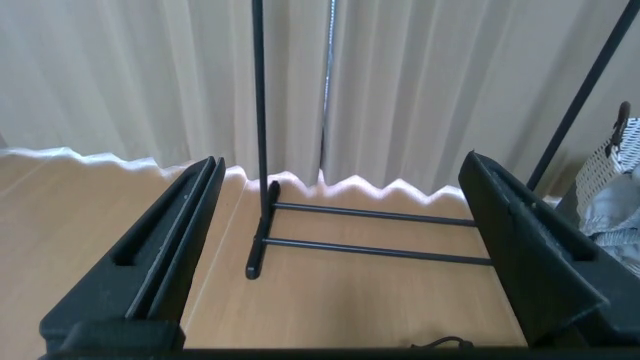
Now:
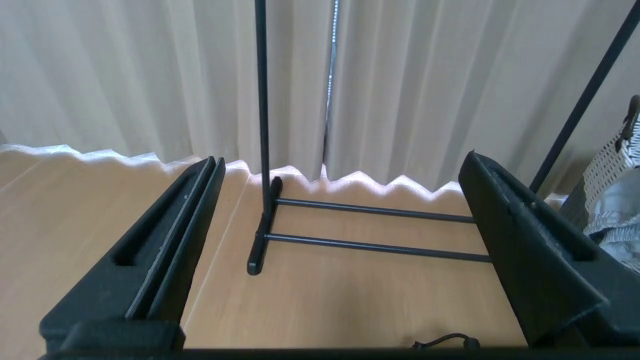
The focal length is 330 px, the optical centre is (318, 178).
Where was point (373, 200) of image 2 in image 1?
[370, 204]
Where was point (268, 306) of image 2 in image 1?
[267, 310]
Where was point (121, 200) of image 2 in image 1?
[120, 205]
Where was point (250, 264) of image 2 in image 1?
[248, 268]
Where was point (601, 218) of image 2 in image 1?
[591, 223]
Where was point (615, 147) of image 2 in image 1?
[605, 152]
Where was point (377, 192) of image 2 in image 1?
[374, 196]
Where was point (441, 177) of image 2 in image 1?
[437, 181]
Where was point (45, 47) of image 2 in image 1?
[44, 53]
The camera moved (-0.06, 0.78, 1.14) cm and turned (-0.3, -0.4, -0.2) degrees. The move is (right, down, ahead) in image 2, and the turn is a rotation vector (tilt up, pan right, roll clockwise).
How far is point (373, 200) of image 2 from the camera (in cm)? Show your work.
In image 1: (370, 204)
Lens distortion: small
With the camera's turn undone = (370, 204) rotated by (0.3, 0.4, 0.2) degrees = (372, 202)
Disparity in y = 202 − 200 = 2 px, too small to triangulate
Estimated depth ≈ 119.9 cm
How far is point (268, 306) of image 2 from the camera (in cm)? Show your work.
In image 1: (267, 310)
Lens distortion: small
With the camera's turn undone = (267, 310) rotated by (0.3, 0.4, 0.2) degrees = (269, 308)
Disparity in y = 308 − 306 = 2 px, too small to triangulate
Estimated depth ≈ 84.0 cm
